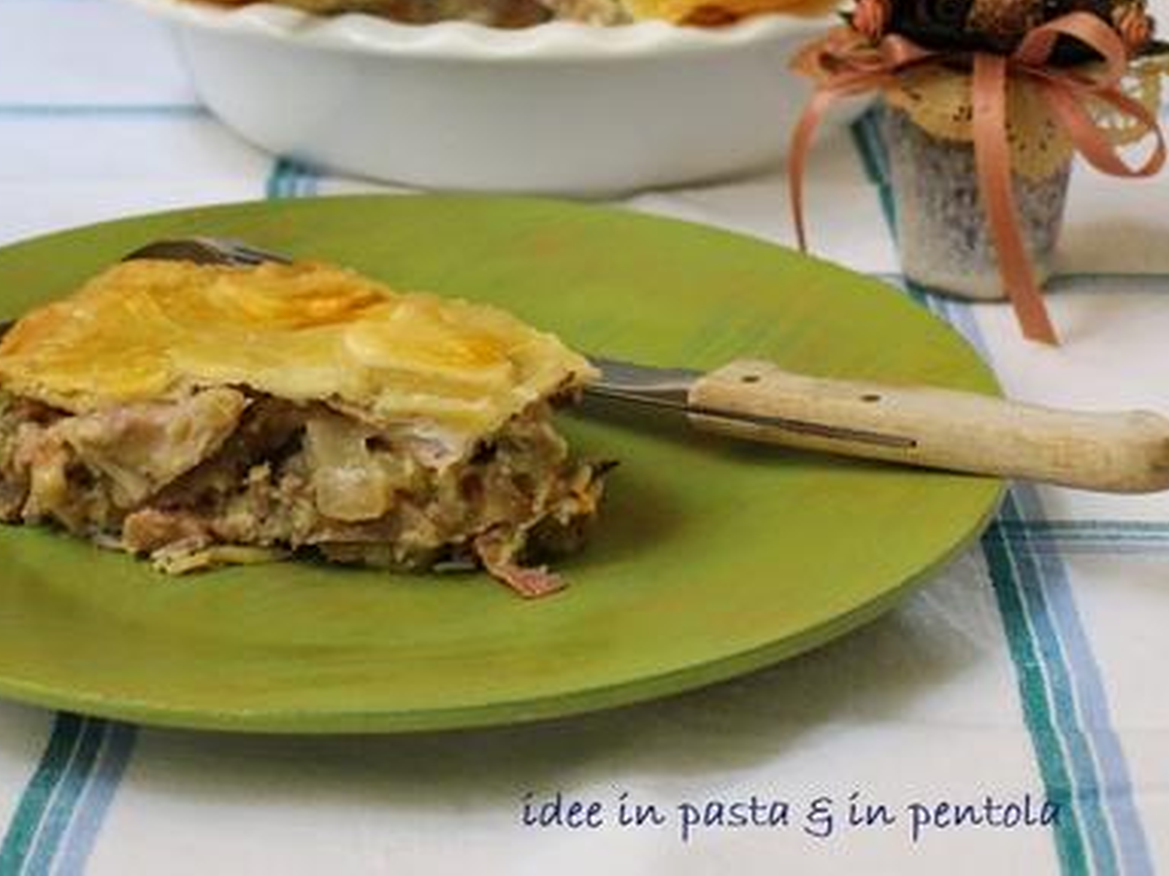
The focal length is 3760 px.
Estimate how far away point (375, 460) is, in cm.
81.2
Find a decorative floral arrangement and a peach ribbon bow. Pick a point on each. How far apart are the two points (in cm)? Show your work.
Decorative floral arrangement: at (996, 77), depth ≈ 97.0 cm
Peach ribbon bow: at (987, 123), depth ≈ 97.1 cm
Offset in the image plane ≈ 1.2 cm
Depth offset = 97.1 − 97.0 = 0.1 cm
Distance = √(offset in the image plane² + depth offset²) = √(1.2² + 0.1²) = 1.2 cm
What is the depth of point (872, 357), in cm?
89.6
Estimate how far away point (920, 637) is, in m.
0.811
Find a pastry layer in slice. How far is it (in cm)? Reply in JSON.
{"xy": [287, 424], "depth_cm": 82.8}
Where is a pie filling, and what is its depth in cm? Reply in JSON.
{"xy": [290, 485], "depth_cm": 82.1}
